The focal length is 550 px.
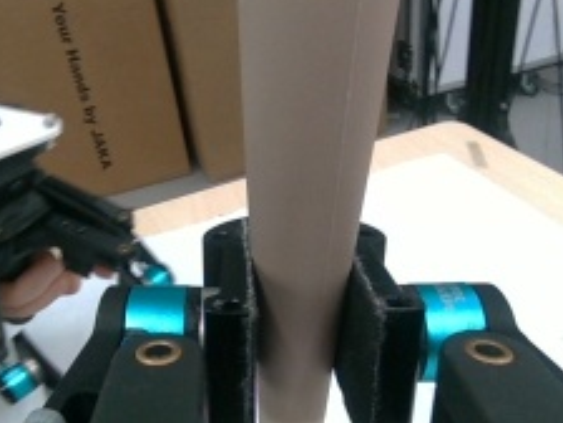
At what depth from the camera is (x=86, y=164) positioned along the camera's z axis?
1885 mm

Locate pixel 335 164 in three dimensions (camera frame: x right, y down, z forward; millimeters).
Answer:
(7, -6, 73)

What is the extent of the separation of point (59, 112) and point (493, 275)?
5.410ft

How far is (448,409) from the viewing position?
70mm

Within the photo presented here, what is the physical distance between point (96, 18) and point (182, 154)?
0.549 m

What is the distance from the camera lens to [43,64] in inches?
66.44

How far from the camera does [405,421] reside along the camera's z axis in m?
0.084

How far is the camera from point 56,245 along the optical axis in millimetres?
286

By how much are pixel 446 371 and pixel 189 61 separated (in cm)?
180.6

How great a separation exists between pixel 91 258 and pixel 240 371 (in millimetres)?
227

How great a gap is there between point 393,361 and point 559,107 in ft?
8.042

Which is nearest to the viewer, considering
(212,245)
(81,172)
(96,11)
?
(212,245)

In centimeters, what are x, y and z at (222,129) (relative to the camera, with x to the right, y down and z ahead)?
(-21.1, -28.4, 192.3)

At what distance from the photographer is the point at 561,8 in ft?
7.590

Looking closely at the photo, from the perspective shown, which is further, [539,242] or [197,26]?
[197,26]

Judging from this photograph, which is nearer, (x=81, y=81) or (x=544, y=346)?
(x=544, y=346)

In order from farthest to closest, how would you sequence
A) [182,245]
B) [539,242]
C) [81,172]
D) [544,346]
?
[81,172], [182,245], [539,242], [544,346]

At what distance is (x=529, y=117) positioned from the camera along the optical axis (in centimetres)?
222.4

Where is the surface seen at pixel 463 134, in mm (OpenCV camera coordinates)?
(222, -93, 701)

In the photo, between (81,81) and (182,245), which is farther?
(81,81)

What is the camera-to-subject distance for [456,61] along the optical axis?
6.604ft

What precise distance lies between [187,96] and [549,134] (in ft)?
4.283

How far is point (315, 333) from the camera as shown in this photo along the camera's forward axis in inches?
3.66
